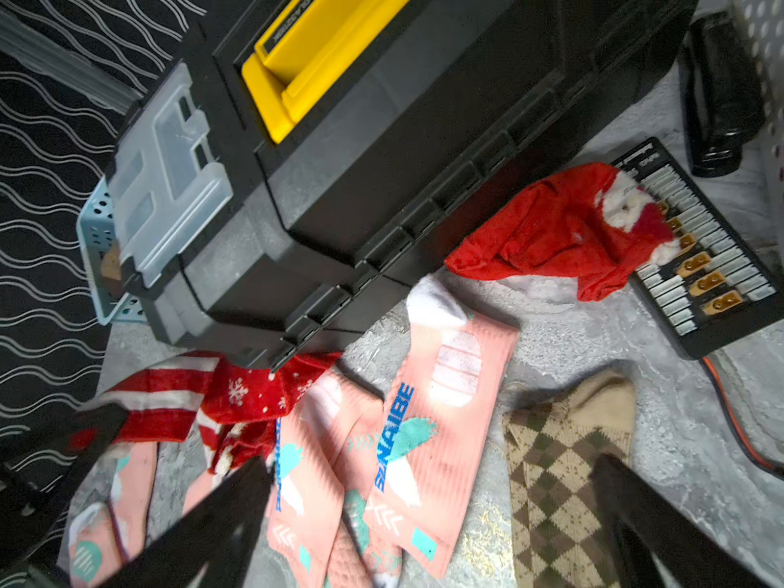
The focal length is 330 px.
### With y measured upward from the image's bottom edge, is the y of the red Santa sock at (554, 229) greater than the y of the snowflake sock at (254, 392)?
yes

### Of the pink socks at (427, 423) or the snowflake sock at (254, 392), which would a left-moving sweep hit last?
the snowflake sock

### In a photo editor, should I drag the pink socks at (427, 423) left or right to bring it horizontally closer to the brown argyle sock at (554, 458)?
right

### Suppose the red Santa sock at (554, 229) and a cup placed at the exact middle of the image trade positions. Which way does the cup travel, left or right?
right

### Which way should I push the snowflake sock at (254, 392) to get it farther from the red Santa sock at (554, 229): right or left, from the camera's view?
left

